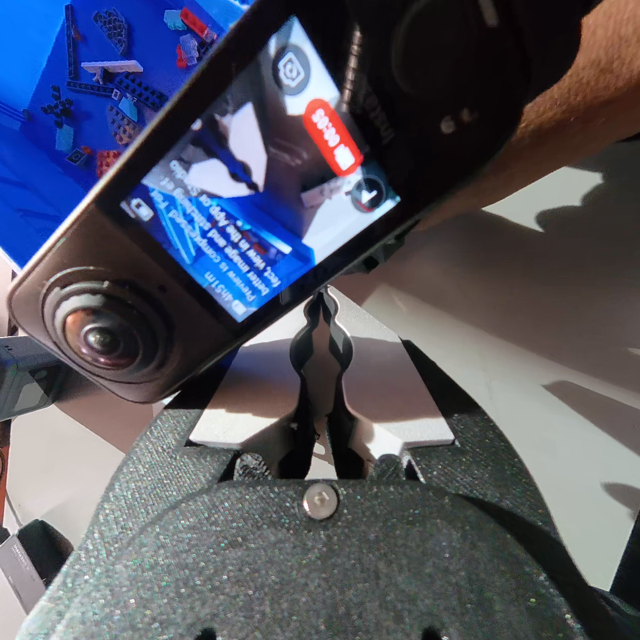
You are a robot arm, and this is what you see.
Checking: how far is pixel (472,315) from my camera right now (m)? 0.191 meters
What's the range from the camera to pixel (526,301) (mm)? 182 millimeters
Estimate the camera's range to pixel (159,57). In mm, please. 235 millimeters
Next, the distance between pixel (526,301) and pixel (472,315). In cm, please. 3.4 centimeters
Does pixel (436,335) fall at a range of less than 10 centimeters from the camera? No
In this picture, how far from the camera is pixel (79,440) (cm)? 29.4 centimeters
